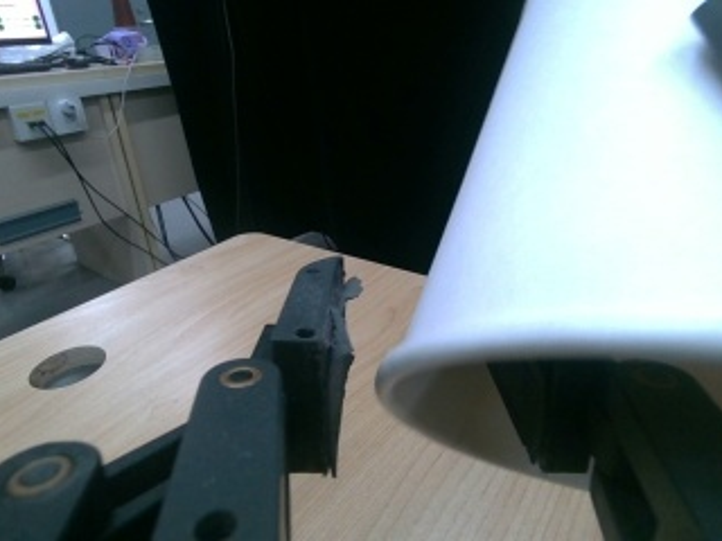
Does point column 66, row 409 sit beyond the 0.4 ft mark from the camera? Yes
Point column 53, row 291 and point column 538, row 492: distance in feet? 6.1 ft
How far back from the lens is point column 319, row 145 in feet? 4.7 ft
